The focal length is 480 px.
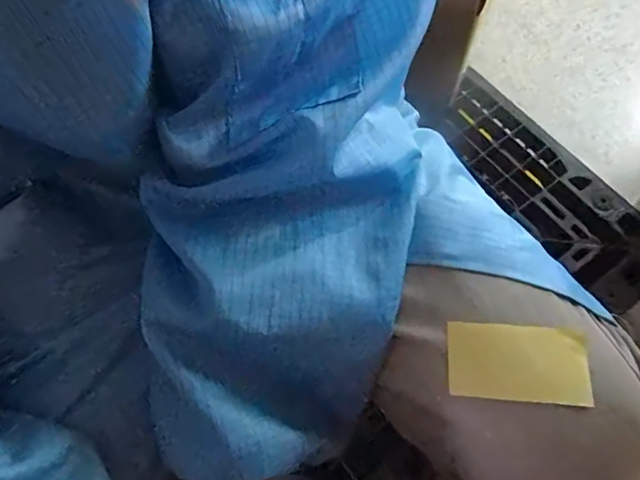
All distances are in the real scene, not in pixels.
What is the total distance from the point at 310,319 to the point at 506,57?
1002 mm

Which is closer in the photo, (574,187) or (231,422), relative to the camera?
(231,422)

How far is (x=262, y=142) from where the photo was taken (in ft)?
0.833

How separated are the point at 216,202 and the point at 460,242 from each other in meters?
0.143

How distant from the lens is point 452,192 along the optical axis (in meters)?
0.303

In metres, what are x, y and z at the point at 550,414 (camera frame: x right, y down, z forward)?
(0.117, 0.088, 0.242)

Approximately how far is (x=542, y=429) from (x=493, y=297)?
7.0 cm

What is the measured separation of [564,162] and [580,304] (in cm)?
54.1

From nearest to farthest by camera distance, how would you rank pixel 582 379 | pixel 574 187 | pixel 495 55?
pixel 582 379
pixel 574 187
pixel 495 55

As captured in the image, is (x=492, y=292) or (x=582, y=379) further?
(x=492, y=292)

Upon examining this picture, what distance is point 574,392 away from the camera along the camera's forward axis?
0.238 metres

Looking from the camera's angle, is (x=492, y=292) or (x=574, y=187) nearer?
(x=492, y=292)

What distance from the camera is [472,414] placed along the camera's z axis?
258 millimetres

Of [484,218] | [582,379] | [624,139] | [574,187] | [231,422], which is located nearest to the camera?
[582,379]

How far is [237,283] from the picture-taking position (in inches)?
10.13

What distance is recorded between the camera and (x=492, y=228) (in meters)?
0.295

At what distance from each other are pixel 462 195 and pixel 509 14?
98.1cm

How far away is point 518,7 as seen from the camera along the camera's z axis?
1095 millimetres

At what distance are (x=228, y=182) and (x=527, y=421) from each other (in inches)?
7.91

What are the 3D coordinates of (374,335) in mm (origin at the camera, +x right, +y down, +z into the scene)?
(31, 54, 271)

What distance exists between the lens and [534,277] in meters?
0.276

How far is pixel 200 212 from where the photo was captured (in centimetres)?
26.7

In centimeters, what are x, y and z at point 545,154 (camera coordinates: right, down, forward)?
(35.7, -13.5, 75.8)
